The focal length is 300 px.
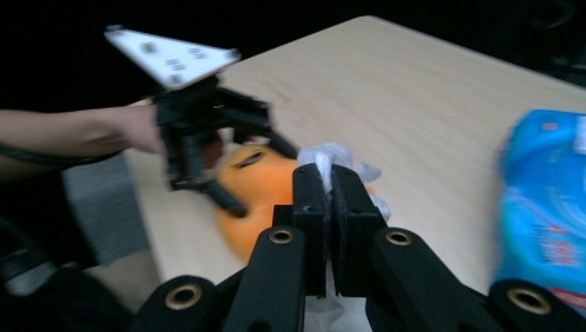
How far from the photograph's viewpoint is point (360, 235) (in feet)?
0.245

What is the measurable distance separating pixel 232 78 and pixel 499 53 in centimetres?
151.6

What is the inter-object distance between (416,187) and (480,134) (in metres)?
0.129

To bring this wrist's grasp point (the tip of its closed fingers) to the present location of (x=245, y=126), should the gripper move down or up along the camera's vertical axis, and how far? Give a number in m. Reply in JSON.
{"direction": "up", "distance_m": 0.044}

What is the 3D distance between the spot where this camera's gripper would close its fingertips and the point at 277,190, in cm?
13.8

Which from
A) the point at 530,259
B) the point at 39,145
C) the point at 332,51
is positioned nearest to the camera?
the point at 530,259

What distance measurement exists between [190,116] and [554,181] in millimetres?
316

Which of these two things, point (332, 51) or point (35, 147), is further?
point (332, 51)

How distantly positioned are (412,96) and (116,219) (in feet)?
4.018

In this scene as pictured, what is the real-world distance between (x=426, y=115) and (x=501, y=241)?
0.754 ft

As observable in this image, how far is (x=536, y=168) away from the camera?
0.862 ft

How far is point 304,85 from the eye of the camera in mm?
529

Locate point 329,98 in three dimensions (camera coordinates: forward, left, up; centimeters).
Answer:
(49.0, -6.0, 10.9)

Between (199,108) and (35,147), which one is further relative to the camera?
(35,147)

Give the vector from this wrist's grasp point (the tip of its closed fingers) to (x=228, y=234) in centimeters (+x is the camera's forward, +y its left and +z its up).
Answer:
(13.9, 6.3, -5.1)

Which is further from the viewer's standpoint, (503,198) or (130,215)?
(130,215)

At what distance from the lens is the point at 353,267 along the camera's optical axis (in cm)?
7.7

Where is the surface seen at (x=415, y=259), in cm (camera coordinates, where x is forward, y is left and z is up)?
(6.1, -2.5, -1.9)

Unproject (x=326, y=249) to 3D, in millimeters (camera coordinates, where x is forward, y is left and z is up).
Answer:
(83, -9, -23)

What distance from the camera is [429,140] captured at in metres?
0.394

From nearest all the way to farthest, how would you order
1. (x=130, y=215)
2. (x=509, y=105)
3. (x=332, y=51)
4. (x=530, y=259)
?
(x=530, y=259) < (x=509, y=105) < (x=332, y=51) < (x=130, y=215)

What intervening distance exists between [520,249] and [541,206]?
0.048m

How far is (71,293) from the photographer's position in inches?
13.63

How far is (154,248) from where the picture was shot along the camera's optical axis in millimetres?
329

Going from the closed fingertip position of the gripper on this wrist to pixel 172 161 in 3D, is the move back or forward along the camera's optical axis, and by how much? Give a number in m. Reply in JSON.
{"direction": "forward", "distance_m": 0.138}

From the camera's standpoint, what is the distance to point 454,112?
1.398 feet

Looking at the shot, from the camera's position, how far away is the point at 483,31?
138.1 cm
